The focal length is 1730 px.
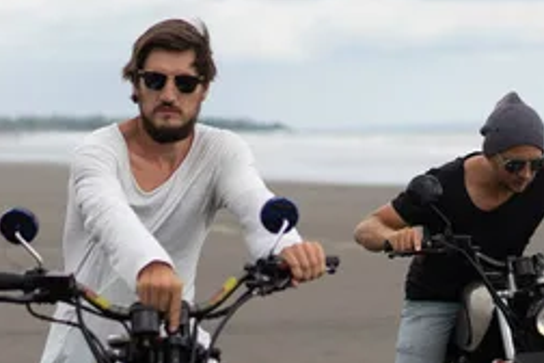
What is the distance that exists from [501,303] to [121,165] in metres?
1.70

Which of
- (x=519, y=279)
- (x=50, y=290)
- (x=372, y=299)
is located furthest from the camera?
(x=372, y=299)

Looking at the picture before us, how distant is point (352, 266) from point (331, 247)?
6.86ft

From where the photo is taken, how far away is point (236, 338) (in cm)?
1230

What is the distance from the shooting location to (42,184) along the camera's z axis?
118 ft

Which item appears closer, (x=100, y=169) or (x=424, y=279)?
(x=100, y=169)

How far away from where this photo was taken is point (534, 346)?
584cm

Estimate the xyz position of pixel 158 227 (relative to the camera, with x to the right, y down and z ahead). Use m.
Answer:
(-0.31, 0.13, 4.80)

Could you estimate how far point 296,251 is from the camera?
4396mm

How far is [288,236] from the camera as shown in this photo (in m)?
4.52

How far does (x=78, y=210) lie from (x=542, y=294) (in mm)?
1884

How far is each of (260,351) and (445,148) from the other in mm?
61613

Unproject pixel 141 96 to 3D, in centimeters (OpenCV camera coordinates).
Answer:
(-35, -23, 477)

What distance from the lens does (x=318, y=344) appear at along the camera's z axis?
469 inches

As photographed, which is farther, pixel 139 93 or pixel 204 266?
pixel 204 266

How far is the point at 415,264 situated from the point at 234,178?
6.49 ft

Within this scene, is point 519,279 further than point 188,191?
Yes

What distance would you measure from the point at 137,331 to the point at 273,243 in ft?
2.06

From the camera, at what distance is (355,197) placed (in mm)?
29776

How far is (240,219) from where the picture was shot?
4.80 metres

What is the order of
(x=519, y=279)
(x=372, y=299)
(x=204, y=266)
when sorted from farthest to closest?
1. (x=204, y=266)
2. (x=372, y=299)
3. (x=519, y=279)

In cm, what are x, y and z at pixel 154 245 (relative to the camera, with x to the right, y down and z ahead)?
(-29, 16, 431)

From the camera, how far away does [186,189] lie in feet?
15.8
